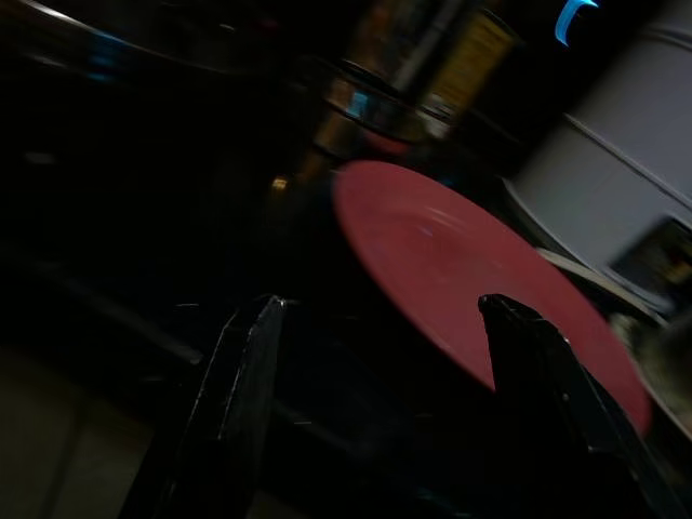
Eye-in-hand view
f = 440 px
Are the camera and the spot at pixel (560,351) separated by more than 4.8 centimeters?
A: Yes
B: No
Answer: A
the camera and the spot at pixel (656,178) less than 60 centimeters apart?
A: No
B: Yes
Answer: B
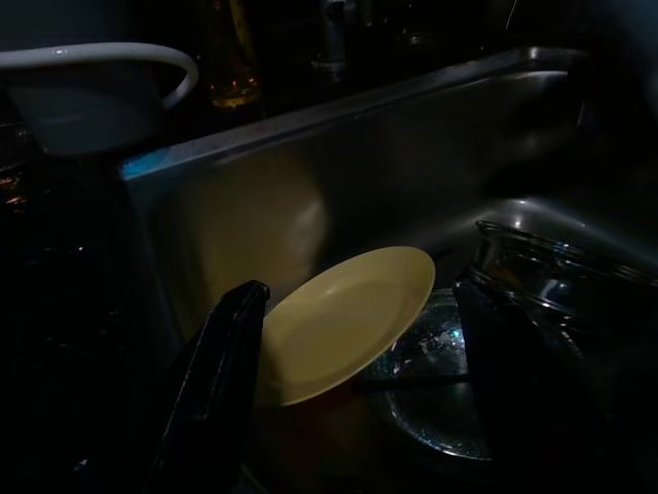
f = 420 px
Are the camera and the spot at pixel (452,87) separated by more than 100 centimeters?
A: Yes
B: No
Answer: B
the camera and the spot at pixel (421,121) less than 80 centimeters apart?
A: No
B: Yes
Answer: B
